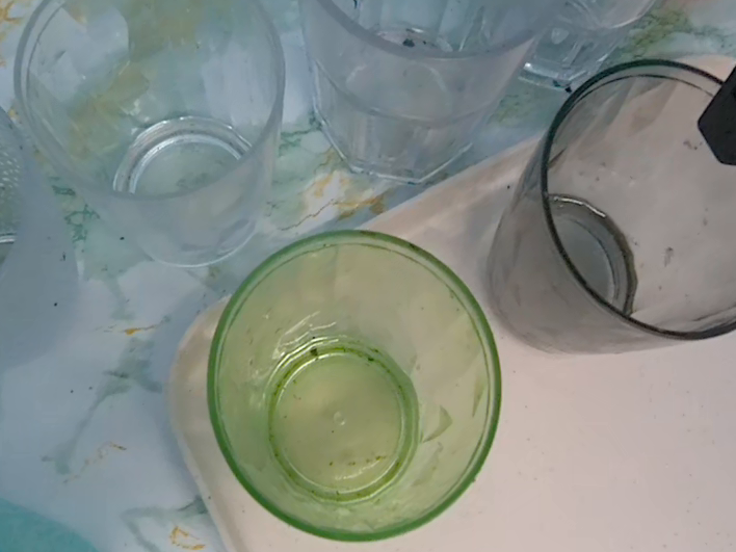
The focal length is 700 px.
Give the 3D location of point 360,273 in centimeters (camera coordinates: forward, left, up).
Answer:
(19.9, 0.2, 0.0)

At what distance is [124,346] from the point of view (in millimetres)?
251

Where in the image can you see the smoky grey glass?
[649, 211]

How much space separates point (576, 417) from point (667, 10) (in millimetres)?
177

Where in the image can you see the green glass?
(352, 385)

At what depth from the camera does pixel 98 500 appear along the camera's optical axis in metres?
0.233

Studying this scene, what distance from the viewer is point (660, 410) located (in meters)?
0.259

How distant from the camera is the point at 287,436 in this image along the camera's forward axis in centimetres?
24.1

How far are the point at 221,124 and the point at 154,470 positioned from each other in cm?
12.5

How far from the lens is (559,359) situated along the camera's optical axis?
26.1cm

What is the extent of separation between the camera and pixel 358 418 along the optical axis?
0.246m

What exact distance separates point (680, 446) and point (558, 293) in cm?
10.1

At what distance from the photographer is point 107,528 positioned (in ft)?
0.757

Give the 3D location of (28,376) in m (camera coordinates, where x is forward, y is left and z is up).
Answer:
(0.245, 0.121, -0.034)

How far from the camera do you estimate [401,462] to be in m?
0.238
